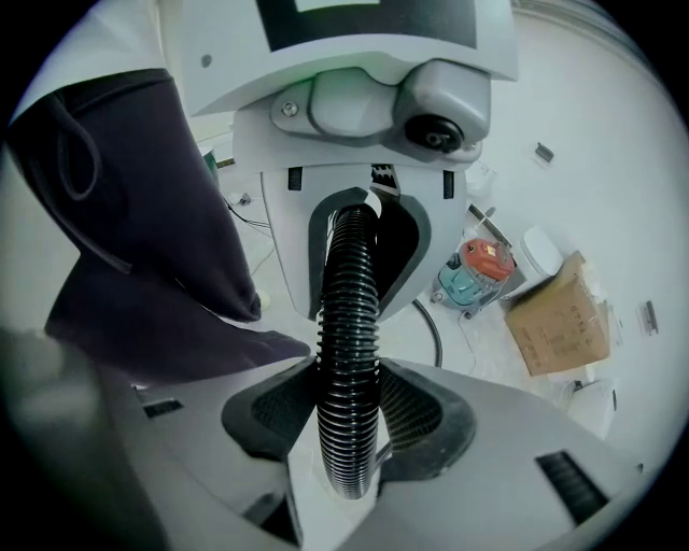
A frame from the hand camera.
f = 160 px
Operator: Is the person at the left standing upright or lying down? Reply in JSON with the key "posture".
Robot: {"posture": "upright"}
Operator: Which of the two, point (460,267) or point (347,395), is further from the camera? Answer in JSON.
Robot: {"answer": "point (460,267)"}
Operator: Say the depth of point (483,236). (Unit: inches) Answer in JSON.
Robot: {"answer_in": 56.9}
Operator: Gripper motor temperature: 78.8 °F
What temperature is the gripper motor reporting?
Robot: 78.8 °F
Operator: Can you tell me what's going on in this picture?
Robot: A fisheye view looks down past grey and white robot parts and a black corrugated tube, with someone in dark trousers at the left and a red and teal machine beside a cardboard box on a pale floor.
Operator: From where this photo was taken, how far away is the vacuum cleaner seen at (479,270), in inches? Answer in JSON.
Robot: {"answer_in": 27.2}
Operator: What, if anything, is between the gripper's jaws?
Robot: a black ribbed hose
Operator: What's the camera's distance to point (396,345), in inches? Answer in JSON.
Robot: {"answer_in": 32.6}
